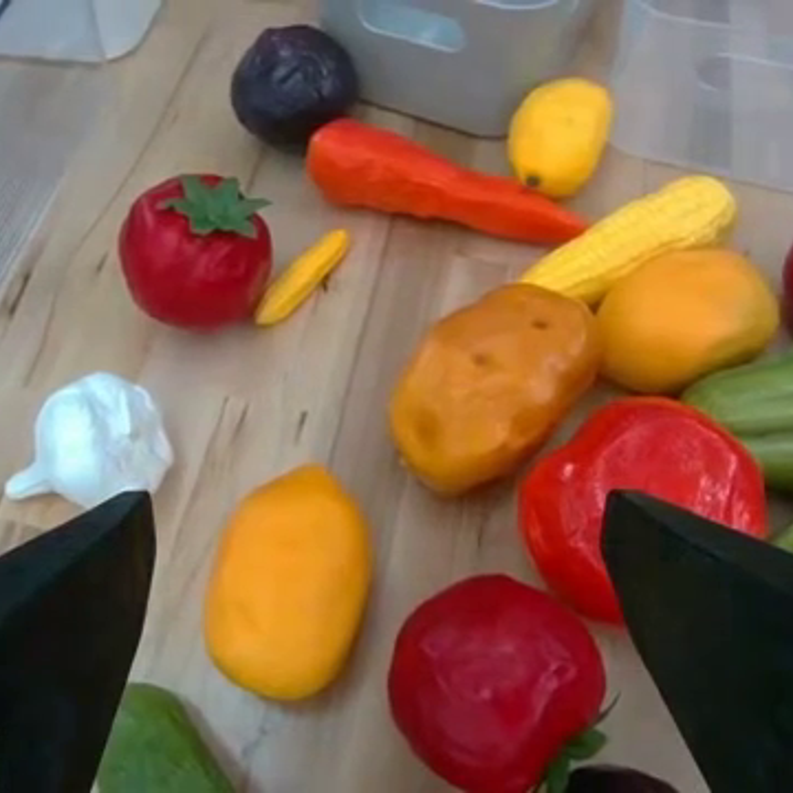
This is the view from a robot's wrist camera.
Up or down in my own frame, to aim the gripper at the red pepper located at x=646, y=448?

down

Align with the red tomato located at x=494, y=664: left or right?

right

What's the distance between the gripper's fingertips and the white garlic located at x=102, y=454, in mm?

180 millimeters

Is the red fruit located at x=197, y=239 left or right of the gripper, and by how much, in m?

0.059 meters to the left

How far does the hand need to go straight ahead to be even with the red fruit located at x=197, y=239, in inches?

8.0 inches

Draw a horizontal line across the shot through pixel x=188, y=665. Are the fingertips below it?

no

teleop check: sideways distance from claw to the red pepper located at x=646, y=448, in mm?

99 millimeters to the right

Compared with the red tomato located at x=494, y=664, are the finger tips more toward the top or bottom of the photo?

top

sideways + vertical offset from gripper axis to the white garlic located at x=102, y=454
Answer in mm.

89 millimeters to the left, 53 millimeters down

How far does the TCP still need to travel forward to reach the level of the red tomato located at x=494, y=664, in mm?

73 millimeters

